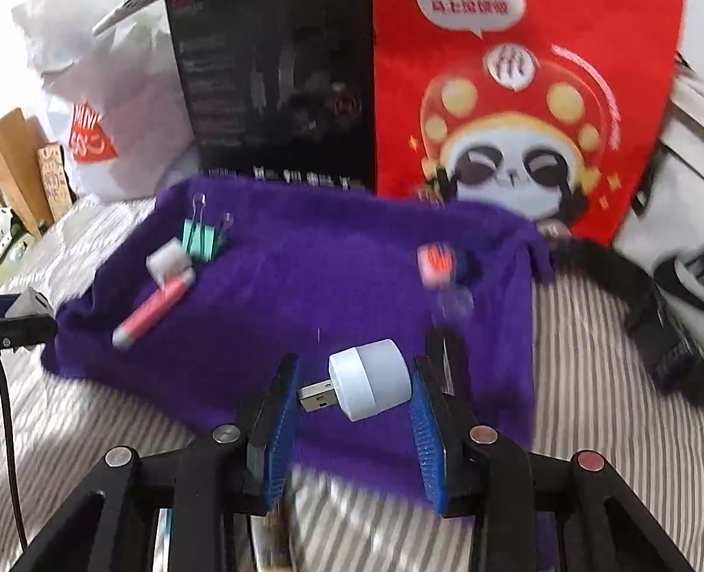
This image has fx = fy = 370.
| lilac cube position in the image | Not visible |
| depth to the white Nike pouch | White Nike pouch not visible |
